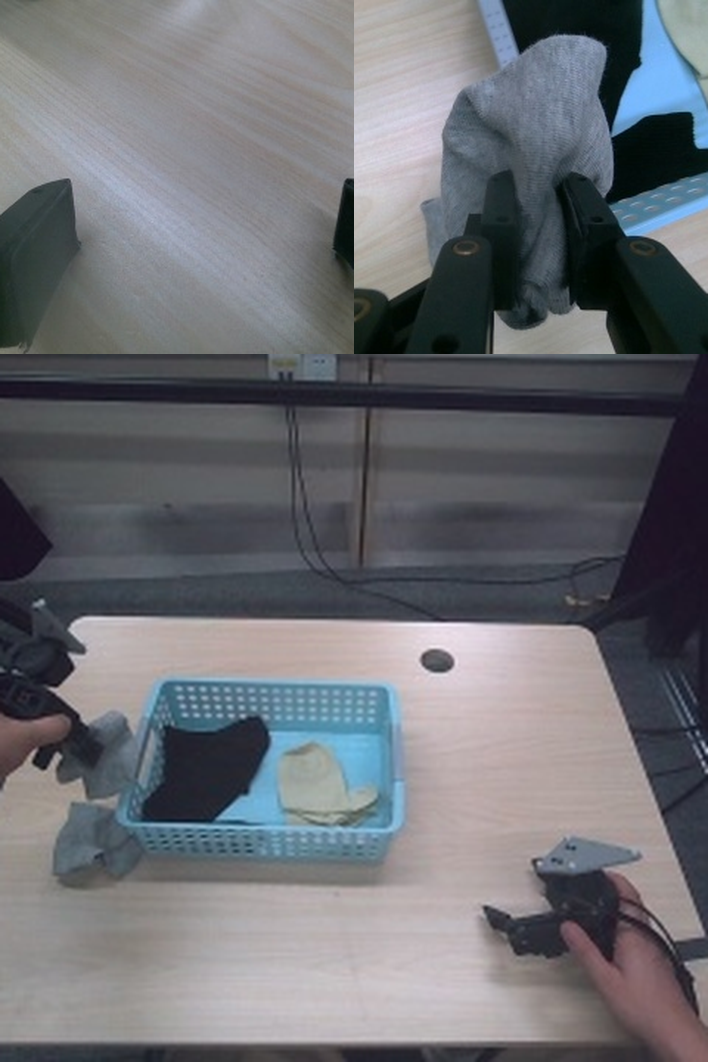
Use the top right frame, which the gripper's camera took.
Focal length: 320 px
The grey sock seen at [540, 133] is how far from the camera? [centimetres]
8.9 centimetres.
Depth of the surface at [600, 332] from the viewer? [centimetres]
The camera is 26.6 centimetres from the surface at [600, 332].
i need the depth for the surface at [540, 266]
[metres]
Roughly 0.088 metres.
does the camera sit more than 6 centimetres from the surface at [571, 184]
yes
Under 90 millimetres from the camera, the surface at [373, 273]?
no
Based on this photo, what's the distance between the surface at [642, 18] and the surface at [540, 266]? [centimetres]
Around 23.3 centimetres.
